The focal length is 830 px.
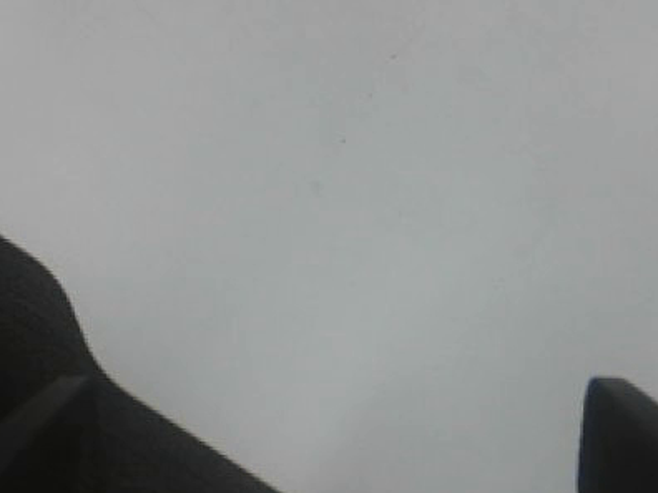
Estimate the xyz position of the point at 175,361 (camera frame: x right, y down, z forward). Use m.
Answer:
(-0.062, 0.046, 0.340)

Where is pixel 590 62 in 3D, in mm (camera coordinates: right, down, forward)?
(123, -87, 387)

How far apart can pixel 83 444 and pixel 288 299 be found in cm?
24.0

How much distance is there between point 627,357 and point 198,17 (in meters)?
0.241

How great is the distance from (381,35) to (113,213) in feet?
0.468

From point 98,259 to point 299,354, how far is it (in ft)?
0.299

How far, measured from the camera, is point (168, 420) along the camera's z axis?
339 mm

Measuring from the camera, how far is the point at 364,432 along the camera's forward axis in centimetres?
34.4

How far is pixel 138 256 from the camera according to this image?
34.5 cm

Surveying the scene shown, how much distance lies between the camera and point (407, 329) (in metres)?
0.354

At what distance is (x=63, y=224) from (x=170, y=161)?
0.165 ft

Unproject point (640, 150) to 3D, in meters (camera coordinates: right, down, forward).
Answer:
(0.145, -0.045, 0.383)

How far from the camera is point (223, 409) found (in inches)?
13.33

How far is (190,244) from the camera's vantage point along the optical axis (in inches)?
13.70

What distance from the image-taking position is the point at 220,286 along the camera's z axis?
34.6 cm

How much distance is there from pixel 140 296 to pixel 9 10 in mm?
134

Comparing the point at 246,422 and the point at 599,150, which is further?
the point at 599,150

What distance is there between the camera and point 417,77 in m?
0.373

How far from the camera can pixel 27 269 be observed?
34.0 cm
